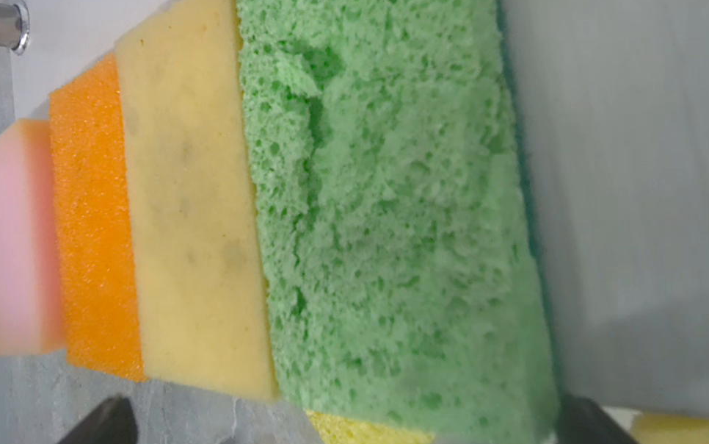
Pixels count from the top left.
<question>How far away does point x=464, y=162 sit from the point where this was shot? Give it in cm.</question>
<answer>roughly 10.2 cm</answer>
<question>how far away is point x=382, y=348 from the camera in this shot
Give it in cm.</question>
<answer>roughly 12.3 cm</answer>
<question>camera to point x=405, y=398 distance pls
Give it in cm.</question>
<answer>roughly 12.1 cm</answer>
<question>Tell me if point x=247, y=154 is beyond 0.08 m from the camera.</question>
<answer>yes</answer>
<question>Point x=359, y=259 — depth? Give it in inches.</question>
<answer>roughly 4.8 in</answer>
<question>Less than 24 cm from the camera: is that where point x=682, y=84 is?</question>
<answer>yes</answer>
